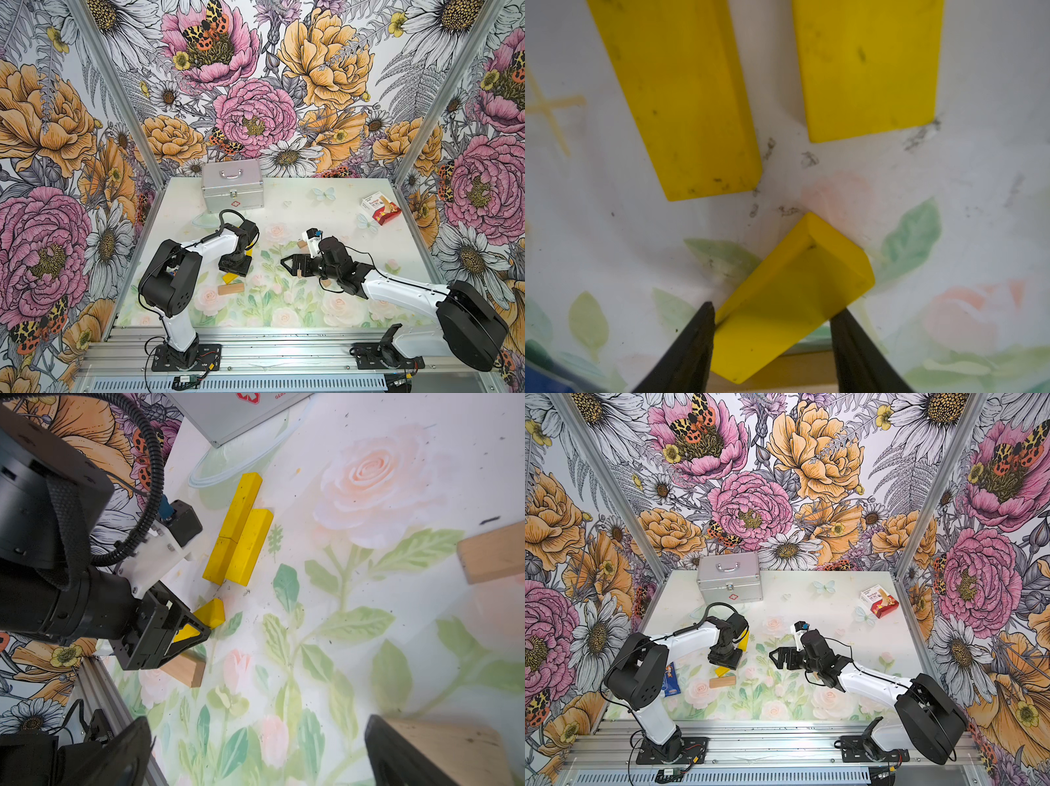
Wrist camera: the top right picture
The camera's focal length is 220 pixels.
The point at (1006, 259) appears at a camera distance of 8.6 centimeters.
In this image, the depth of the point at (589, 149) is roughly 7.8 centimeters.
The depth at the point at (537, 78) is 6.8 centimeters.
Measured from the camera, the point at (837, 289) is 8.1 centimeters away.
